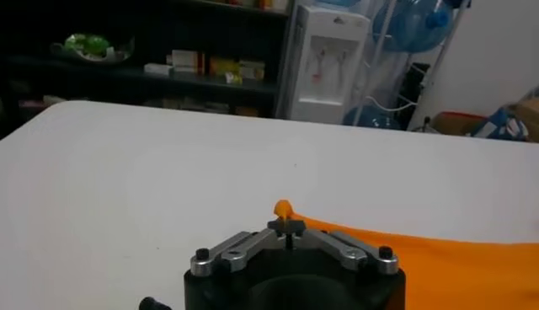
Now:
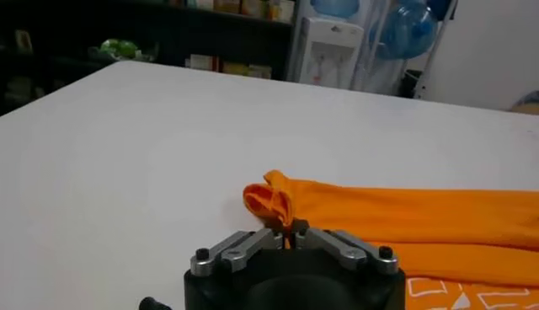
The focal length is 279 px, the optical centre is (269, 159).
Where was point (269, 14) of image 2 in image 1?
[260, 3]
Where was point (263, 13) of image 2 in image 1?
[254, 1]
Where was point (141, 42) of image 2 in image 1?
[113, 37]
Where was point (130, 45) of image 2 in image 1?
[100, 41]
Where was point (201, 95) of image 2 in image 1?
[178, 171]
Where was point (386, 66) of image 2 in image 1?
[390, 59]
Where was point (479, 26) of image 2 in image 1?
[493, 12]
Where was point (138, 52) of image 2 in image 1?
[110, 49]
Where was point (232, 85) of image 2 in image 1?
[223, 137]
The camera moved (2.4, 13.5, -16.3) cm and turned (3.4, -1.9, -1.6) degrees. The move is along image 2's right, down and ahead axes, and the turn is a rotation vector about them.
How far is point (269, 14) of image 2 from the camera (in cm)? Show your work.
Same point in image 1: (260, 3)
Lens distortion: small
Corrected for the turn = (260, 3) rotated by (-3.4, 1.9, 1.6) degrees = (273, 24)
Disparity in y = 24 − 14 = 10 px
Pixels from centre = 24 − 159 = -135 px
Depth = (focal length × move down − pixels from centre × move ahead) ÷ disparity = (279 × 13.5 − (-135) × (-16.3)) ÷ 10 = (3766.5 − 2200.5) ÷ 10 = 1566 ÷ 10 = 156.6 cm
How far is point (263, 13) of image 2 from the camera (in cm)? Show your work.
Same point in image 1: (254, 1)
Lens distortion: small
Corrected for the turn = (254, 1) rotated by (-3.4, 1.9, 1.6) degrees = (268, 22)
Disparity in y = 22 − 13 = 9 px, too small to triangulate
Depth by eye ≈ 161.1 cm
